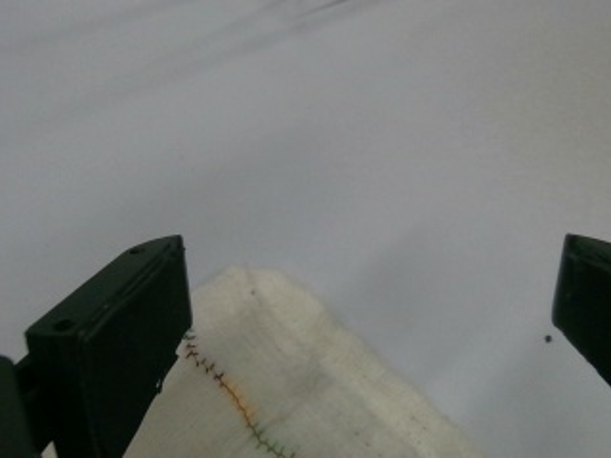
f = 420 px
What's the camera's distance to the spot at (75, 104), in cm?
around 19.9 centimeters
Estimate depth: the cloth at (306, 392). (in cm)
around 13.1 centimeters
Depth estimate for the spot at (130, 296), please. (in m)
around 0.071 meters
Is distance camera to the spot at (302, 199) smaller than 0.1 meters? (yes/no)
no
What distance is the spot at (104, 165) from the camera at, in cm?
around 18.0 centimeters
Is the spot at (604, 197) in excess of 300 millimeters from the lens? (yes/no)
no
